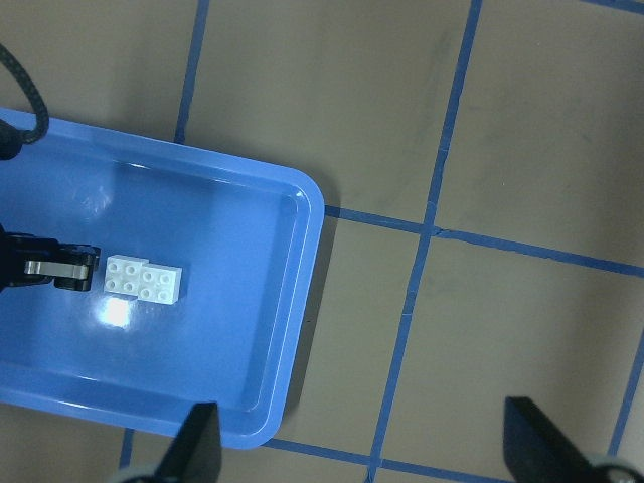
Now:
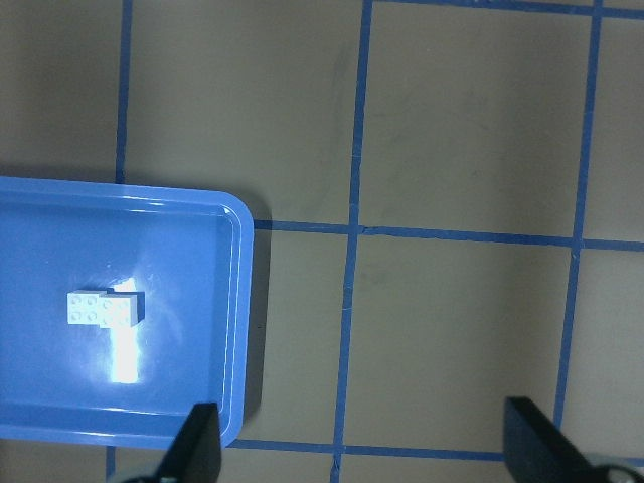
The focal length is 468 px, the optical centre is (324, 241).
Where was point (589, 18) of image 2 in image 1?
out of view
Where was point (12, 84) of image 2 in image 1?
[74, 16]
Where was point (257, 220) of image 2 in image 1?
[326, 206]
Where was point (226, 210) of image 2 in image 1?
[297, 191]
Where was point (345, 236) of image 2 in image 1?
[417, 236]
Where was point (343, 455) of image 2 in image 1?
[379, 469]
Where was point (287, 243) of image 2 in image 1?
[353, 234]
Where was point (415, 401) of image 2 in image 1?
[464, 423]
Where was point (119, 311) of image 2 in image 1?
[160, 284]
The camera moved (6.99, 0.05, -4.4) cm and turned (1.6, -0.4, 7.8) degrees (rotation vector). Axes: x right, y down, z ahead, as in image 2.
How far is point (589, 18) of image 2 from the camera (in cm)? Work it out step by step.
Match in image 1: out of view, so can't triangulate
Estimated depth ≈ 48.2 cm
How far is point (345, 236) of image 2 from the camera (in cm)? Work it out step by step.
Match in image 1: (417, 236)
Lens distortion: small
Corrected for the turn = (417, 236) rotated by (-1.6, 0.4, -7.8) degrees = (420, 236)
Disparity in x = 420 - 345 = 75 px
Pixels from centre = 420 - 324 = 96 px
Depth = (focal length × move right - pixels from centre × move ahead) / disparity = (468 × 6.99 - 96 × (-4.4)) / 75 = (3271.32 - (-422.4)) / 75 = 3693.72 / 75 = 49.2 cm
